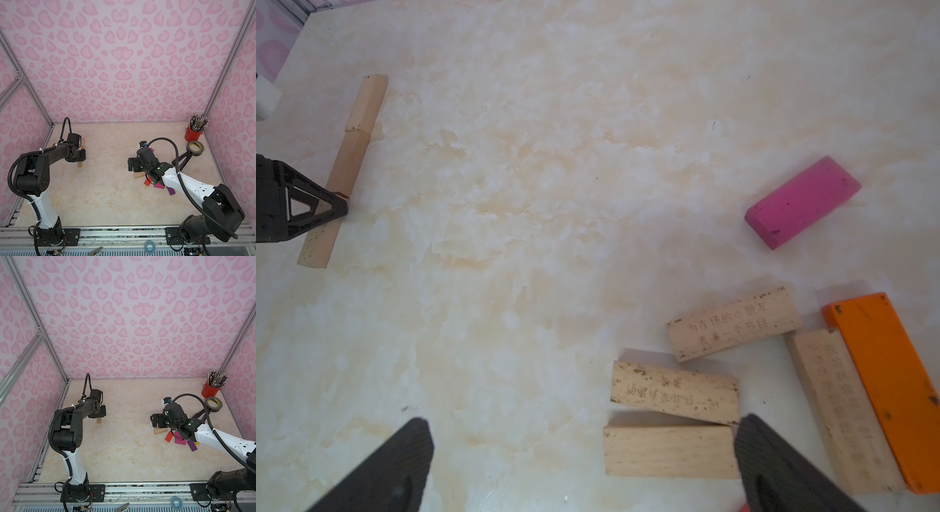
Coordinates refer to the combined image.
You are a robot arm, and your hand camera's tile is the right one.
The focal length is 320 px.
Q: Checking alignment with the orange block @ (x=898, y=393): does the arm go left or right? Tell me briefly.
A: The orange block @ (x=898, y=393)? right.
Q: Checking alignment with the magenta block @ (x=802, y=202): does the arm go left or right? Tell me briefly.
A: The magenta block @ (x=802, y=202)? right.
Q: Checking alignment with the plain block @ (x=667, y=444): does the arm go left or right? Tell me briefly.
A: The plain block @ (x=667, y=444)? right.
Q: What's the end-effector-frame vertical offset between the gripper's line and the plain block @ (x=667, y=444)? Use m. Tell me briefly.
A: Should be 0.09 m down.
